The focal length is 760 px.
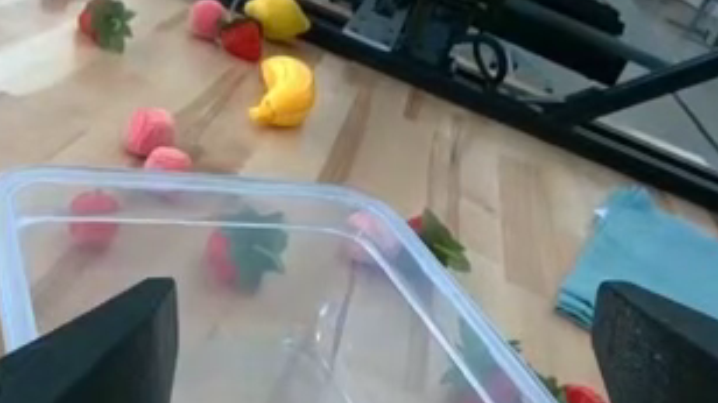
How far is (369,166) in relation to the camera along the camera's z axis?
540 millimetres

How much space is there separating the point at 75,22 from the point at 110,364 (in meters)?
0.555

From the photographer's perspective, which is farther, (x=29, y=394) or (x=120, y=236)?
(x=120, y=236)

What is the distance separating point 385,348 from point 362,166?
0.753 feet

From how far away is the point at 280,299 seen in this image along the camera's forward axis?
0.345m

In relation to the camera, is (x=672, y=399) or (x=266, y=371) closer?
(x=672, y=399)

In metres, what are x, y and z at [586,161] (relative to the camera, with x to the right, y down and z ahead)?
(0.205, -0.036, 0.696)

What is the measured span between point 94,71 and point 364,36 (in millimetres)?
286

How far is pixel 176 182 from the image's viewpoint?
0.938 feet

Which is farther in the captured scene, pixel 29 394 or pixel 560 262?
pixel 560 262

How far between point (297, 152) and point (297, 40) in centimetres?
22.1

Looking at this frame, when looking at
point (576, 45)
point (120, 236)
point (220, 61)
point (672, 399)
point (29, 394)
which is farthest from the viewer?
point (576, 45)

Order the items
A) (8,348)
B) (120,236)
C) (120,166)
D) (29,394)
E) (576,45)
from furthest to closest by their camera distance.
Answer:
(576,45)
(120,166)
(120,236)
(8,348)
(29,394)

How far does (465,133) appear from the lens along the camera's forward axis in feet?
2.140

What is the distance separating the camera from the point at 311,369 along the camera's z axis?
0.349 meters

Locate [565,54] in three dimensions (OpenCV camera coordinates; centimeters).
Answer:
(24.0, -17.2, 89.0)

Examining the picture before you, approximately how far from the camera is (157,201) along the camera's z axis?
0.938 ft

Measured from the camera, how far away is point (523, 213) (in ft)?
1.837

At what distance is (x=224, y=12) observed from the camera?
651 mm

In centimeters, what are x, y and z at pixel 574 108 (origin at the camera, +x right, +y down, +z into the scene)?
(19.8, -8.7, 70.7)

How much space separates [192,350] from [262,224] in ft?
0.217

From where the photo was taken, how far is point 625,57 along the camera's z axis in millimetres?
878

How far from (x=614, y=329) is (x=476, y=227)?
41.5cm
